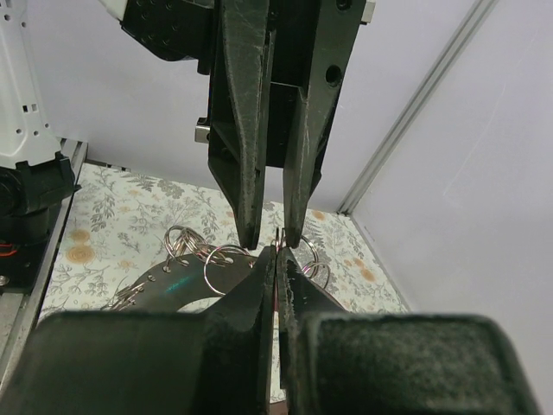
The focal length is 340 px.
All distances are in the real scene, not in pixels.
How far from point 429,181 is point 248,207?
0.781 m

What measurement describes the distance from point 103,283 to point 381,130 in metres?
0.762

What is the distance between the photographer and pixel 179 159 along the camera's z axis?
82.5 centimetres

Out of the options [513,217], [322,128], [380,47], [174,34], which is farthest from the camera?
[380,47]

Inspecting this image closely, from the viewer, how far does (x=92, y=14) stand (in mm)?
600

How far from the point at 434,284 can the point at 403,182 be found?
27.3 cm

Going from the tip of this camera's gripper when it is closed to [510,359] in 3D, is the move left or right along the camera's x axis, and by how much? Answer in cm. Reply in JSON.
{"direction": "right", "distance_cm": 2.3}

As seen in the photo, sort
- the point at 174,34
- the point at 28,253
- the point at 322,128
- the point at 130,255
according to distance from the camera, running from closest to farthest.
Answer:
the point at 322,128, the point at 174,34, the point at 28,253, the point at 130,255

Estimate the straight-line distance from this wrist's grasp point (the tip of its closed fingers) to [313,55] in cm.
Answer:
9.1

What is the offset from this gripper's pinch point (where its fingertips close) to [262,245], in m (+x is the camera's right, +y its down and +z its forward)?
(-0.036, 0.056, 0.580)

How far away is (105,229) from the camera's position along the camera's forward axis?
0.580 meters

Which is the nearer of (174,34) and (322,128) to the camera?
(322,128)

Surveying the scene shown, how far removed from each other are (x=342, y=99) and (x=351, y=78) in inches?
2.14

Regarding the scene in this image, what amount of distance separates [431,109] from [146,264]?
754mm

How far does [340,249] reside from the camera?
33.73 inches

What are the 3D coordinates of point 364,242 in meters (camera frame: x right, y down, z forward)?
(0.234, 0.086, 0.937)

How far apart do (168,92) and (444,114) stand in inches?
25.35

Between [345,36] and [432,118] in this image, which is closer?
[345,36]

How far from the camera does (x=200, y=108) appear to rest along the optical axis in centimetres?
75.7

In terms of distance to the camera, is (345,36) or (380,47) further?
(380,47)

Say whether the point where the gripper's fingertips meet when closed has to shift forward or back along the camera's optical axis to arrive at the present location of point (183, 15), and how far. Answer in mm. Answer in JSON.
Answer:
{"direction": "forward", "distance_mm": 91}

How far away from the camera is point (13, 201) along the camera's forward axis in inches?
15.64

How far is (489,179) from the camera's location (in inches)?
27.15

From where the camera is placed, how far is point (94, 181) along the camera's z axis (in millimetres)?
662

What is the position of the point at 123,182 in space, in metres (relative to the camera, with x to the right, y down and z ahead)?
(-0.322, -0.059, 0.696)

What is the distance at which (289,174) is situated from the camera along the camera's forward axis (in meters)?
0.162

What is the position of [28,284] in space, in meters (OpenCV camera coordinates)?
(-0.332, 0.096, 0.442)
